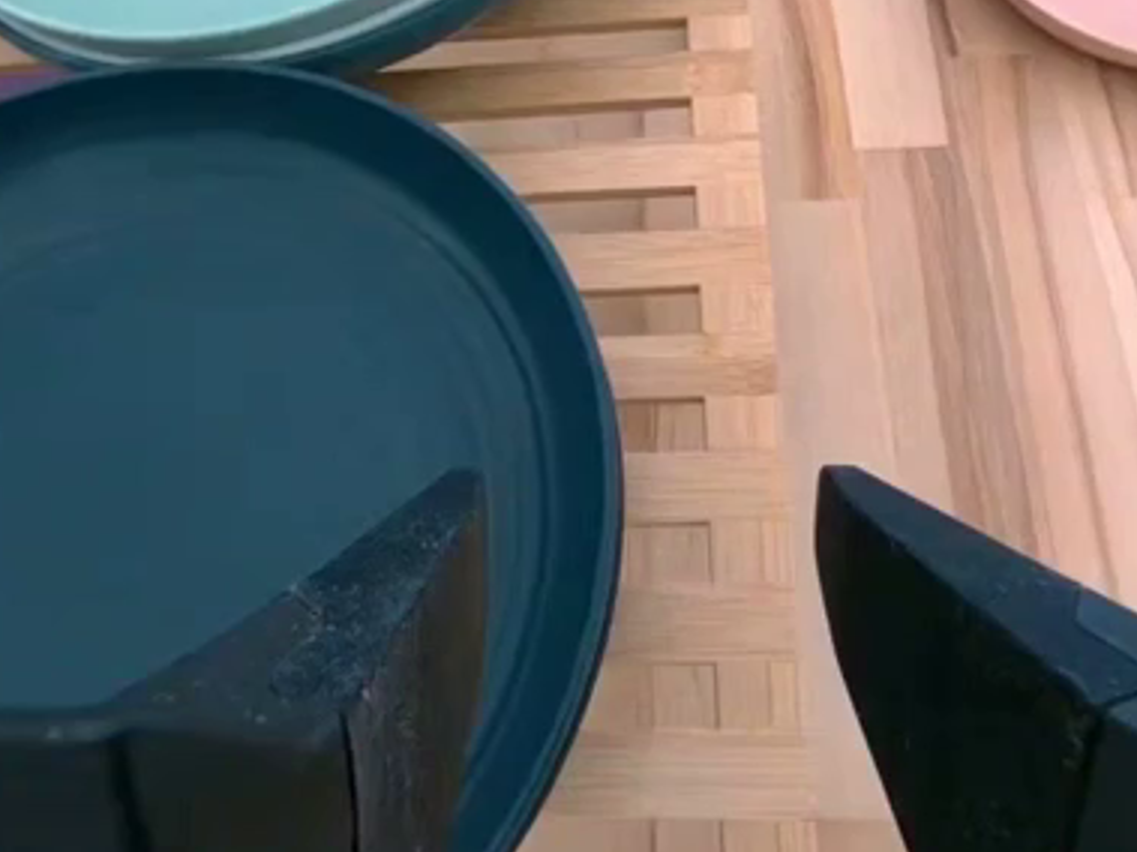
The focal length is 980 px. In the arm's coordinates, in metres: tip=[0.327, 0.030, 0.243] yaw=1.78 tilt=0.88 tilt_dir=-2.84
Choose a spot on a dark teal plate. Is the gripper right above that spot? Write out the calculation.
Dark teal plate: at (76, 373)
Going straight down, the gripper lands at: (682, 652)
Offset right in the picture ≈ -0.124 m
Offset up in the picture ≈ 0.056 m
Picture right, in the arm's axes = (cos(yaw), sin(yaw)) = (cos(1.78), sin(1.78)) = (-0.208, 0.978)
Picture up, in the arm's axes = (-sin(yaw), cos(yaw)) = (-0.978, -0.208)
Move = offset right · picture right + offset up · picture up = -0.124 · (-0.208, 0.978) + 0.056 · (-0.978, -0.208) = (-0.029, -0.133) m
New position = tip + move = (0.327, 0.030) + (-0.029, -0.133) = (0.298, -0.103) m
Distance to move = √((-0.029)² + (-0.133)²) = 0.136 m
Lined up (within 0.02 m)? 0.136 ≥ 0.02, so no
